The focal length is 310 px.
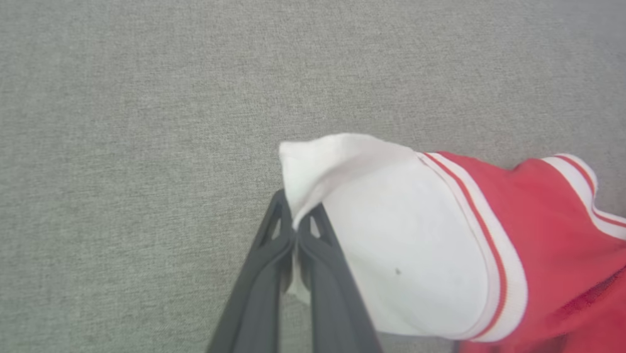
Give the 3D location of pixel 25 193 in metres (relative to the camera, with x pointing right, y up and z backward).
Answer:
(-0.157, -0.009, -0.159)

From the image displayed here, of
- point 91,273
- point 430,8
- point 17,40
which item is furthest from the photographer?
point 430,8

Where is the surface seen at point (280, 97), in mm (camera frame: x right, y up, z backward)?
(-22, 52, -202)

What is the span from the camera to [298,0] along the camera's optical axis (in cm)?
24.6

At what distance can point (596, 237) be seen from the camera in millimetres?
171

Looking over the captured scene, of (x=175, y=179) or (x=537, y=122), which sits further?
(x=537, y=122)

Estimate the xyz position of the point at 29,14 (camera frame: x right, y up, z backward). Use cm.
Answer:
(-20.9, 12.0, -21.2)

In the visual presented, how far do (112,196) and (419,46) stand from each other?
23.5cm

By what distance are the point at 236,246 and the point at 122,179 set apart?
7.5 cm

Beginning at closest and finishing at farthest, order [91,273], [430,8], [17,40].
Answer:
[91,273]
[17,40]
[430,8]

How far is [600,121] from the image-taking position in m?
0.234

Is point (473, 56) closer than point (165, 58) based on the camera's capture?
No

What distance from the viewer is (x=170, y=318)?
14.8cm

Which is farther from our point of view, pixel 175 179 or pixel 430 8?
pixel 430 8

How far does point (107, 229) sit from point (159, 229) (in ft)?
0.088

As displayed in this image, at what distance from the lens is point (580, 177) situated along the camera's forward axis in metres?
0.183

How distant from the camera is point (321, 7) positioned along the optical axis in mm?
244

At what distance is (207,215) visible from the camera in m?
0.167

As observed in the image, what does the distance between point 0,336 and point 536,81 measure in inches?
14.72

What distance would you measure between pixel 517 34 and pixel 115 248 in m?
0.338

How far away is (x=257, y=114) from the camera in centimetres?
19.5

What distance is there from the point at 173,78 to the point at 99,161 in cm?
6.9

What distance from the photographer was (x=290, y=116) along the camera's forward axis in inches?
7.77
